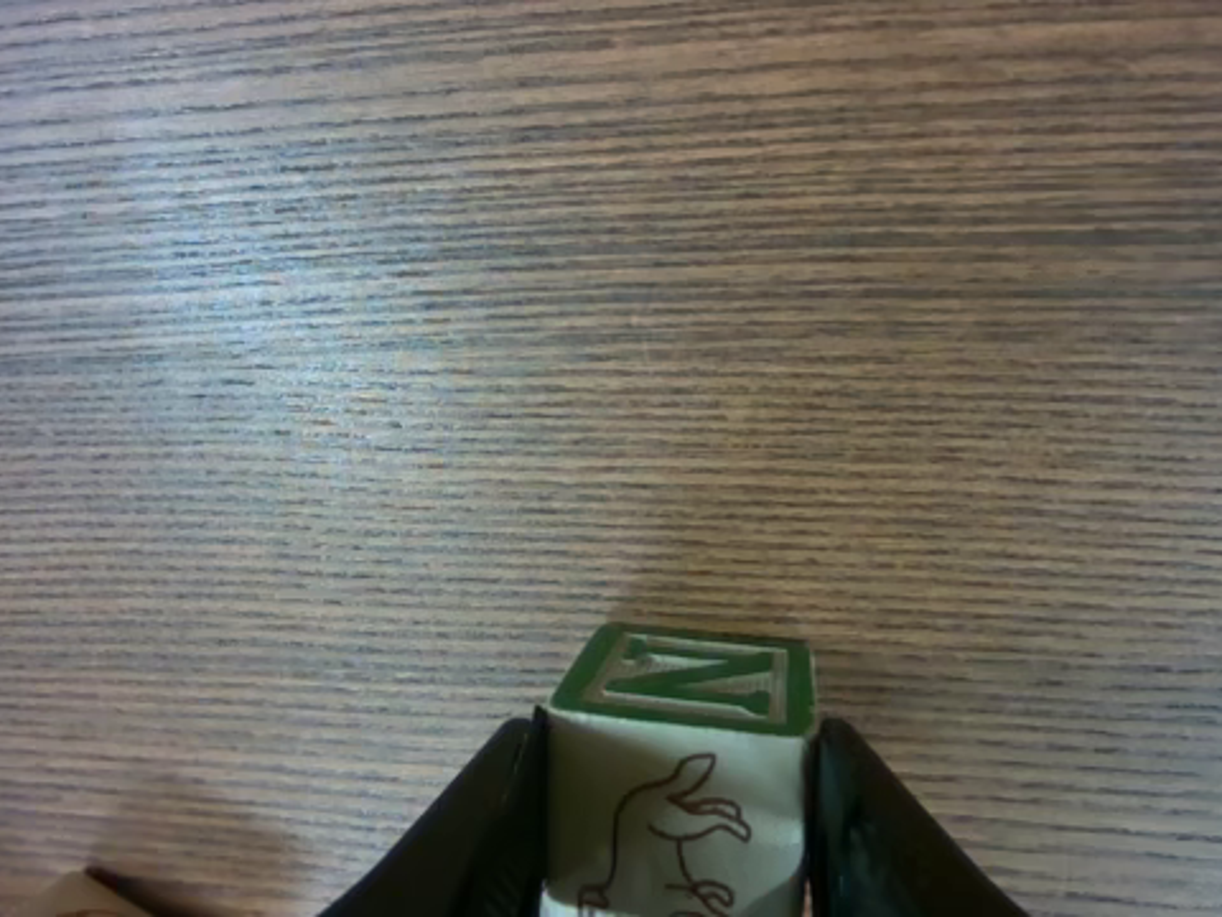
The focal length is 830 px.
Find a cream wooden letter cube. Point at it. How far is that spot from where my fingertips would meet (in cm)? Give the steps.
Where the fingertips would meet: at (677, 760), depth ~ 9.5 cm
Cream wooden letter cube: at (678, 701), depth ~ 9.3 cm
Ahead = object depth - fingertip depth = 9.3 - 9.5 = -0.2 cm
Right of the fingertips ~ 0.0 cm
Down from the fingertips ~ -0.7 cm
Straight-line distance = sqrt(ahead**2 + right**2 + down**2) = sqrt((-0.2)**2 + 0.0**2 + (-0.7)**2) = 0.7 cm
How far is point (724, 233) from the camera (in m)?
0.11
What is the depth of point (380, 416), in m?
0.12
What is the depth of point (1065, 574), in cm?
10.9
